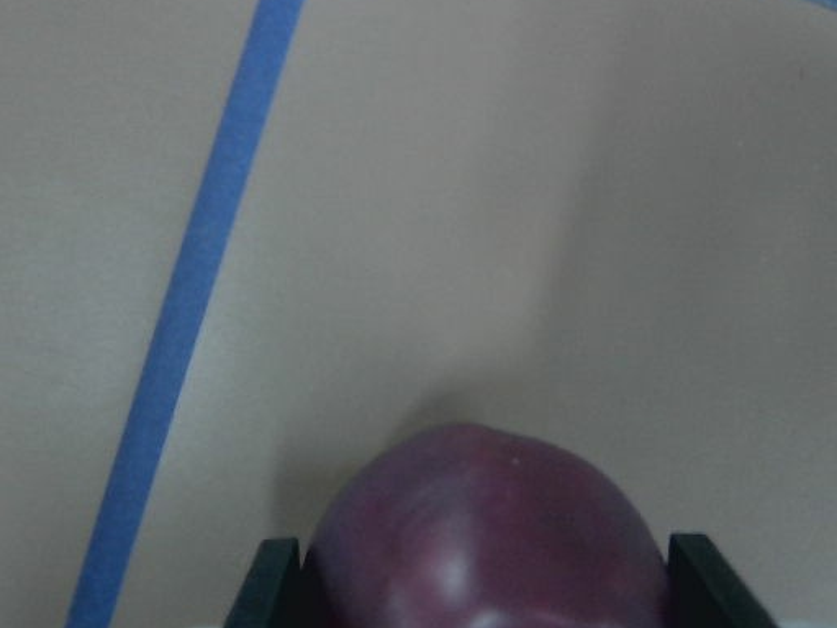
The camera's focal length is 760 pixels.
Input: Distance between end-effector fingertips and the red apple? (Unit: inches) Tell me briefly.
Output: I estimate 1.5 inches.
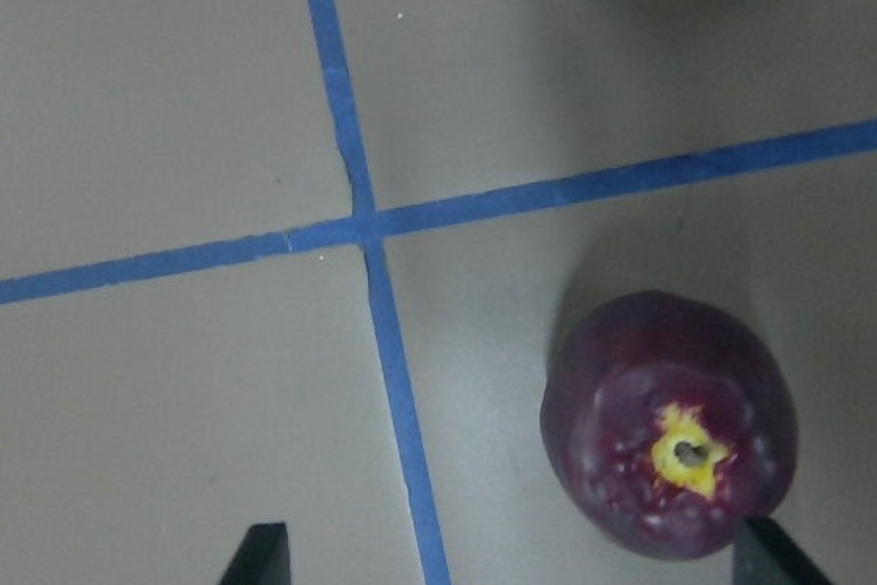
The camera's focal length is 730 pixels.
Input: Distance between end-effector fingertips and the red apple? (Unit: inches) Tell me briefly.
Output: I estimate 2.3 inches.
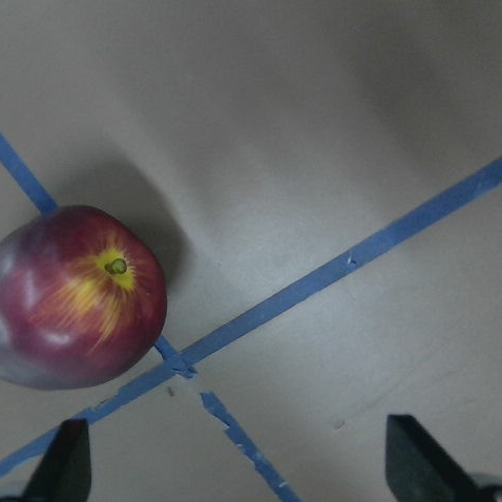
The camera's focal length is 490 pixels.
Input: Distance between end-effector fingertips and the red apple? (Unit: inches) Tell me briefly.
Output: I estimate 2.9 inches.
